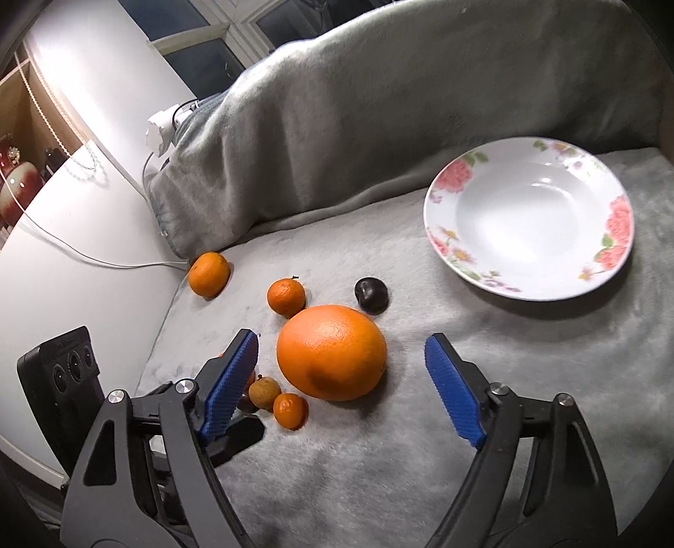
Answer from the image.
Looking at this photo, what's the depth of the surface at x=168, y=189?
Approx. 37.6 centimeters.
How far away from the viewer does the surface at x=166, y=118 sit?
Approx. 28.6 centimeters.
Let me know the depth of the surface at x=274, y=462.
Approx. 15.3 centimeters.
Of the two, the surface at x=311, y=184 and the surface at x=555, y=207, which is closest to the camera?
The surface at x=555, y=207.
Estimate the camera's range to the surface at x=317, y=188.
Approx. 31.7 centimeters.
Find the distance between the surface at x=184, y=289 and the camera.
Approx. 45.0 centimeters.
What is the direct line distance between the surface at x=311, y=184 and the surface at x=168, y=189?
Approx. 27.7 centimeters.
